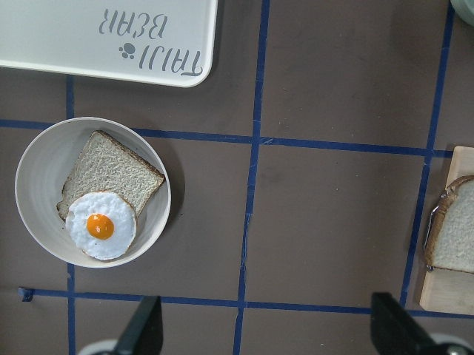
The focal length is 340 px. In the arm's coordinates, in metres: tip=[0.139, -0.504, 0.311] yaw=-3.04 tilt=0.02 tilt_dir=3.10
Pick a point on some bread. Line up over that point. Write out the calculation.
Bread: pixel (449, 245)
Spot straight below the gripper: (243, 193)
Gap right in the picture ≈ 0.275 m
Gap up in the picture ≈ -0.075 m
Picture right, in the arm's axes = (cos(yaw), sin(yaw)) = (cos(-3.04), sin(-3.04)) = (-0.995, -0.101)
Picture up, in the arm's axes = (-sin(yaw), cos(yaw)) = (0.101, -0.995)
Move = gap right · picture right + gap up · picture up = 0.275 · (-0.995, -0.101) + (-0.075) · (0.101, -0.995) = (-0.281, 0.047) m
Target = tip + move = (0.139, -0.504) + (-0.281, 0.047) = (-0.142, -0.457) m
Distance to move = √((-0.281)² + 0.047²) = 0.285 m
Lined up before moving (within 0.02 m)? 0.285 ≥ 0.02, so no
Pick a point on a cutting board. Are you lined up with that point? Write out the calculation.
Cutting board: pixel (448, 290)
Spot straight below the gripper: (243, 193)
Gap right in the picture ≈ 0.288 m
Gap up in the picture ≈ -0.146 m
Picture right, in the arm's axes = (cos(yaw), sin(yaw)) = (cos(-3.04), sin(-3.04)) = (-0.995, -0.101)
Picture up, in the arm's axes = (-sin(yaw), cos(yaw)) = (0.101, -0.995)
Move = gap right · picture right + gap up · picture up = 0.288 · (-0.995, -0.101) + (-0.146) · (0.101, -0.995) = (-0.301, 0.116) m
Target = tip + move = (0.139, -0.504) + (-0.301, 0.116) = (-0.162, -0.388) m
Distance to move = √((-0.301)² + 0.116²) = 0.323 m
Lined up (within 0.02 m)? 0.323 ≥ 0.02, so no
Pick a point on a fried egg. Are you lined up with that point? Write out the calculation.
Fried egg: pixel (101, 220)
Spot straight below the gripper: (243, 193)
Gap right in the picture ≈ -0.184 m
Gap up in the picture ≈ -0.023 m
Picture right, in the arm's axes = (cos(yaw), sin(yaw)) = (cos(-3.04), sin(-3.04)) = (-0.995, -0.101)
Picture up, in the arm's axes = (-sin(yaw), cos(yaw)) = (0.101, -0.995)
Move = gap right · picture right + gap up · picture up = -0.184 · (-0.995, -0.101) + (-0.023) · (0.101, -0.995) = (0.181, 0.041) m
Target = tip + move = (0.139, -0.504) + (0.181, 0.041) = (0.320, -0.463) m
Distance to move = √(0.181² + 0.041²) = 0.186 m
Lined up (within 0.02 m)? 0.186 ≥ 0.02, so no
